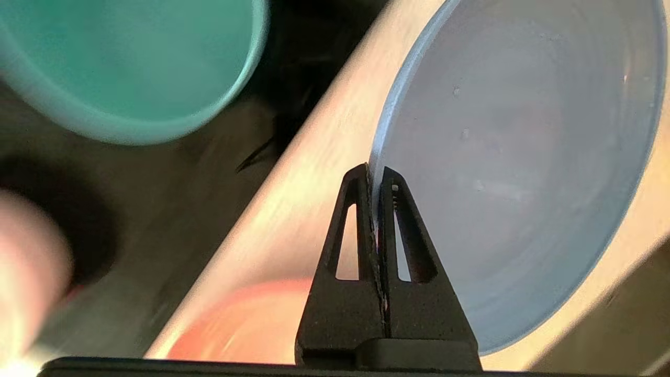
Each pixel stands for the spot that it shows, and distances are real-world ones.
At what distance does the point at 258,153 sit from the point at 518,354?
0.920 ft

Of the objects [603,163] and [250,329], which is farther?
[250,329]

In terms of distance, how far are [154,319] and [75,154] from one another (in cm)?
12.5

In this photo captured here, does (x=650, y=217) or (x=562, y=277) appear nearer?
(x=562, y=277)

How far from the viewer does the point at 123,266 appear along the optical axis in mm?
232

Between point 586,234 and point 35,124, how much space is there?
340 millimetres

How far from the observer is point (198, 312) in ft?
0.788

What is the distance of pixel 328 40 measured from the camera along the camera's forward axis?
208mm

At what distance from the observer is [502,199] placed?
0.605 ft

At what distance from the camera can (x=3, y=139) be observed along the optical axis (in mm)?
202

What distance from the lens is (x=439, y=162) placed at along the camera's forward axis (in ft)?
0.519

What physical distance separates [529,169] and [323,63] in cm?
13.5

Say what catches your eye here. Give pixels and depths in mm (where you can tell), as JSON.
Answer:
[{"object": "grey-blue plate", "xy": [524, 183], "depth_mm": 185}, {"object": "teal bowl", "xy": [131, 62]}]

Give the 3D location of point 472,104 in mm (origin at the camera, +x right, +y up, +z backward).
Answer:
(60, 39, -151)

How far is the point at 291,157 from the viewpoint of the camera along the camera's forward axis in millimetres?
228

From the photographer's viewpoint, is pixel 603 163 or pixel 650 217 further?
pixel 650 217

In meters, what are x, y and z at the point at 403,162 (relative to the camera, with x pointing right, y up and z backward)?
(0.029, 0.013, -0.149)

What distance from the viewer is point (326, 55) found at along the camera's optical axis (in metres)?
0.211
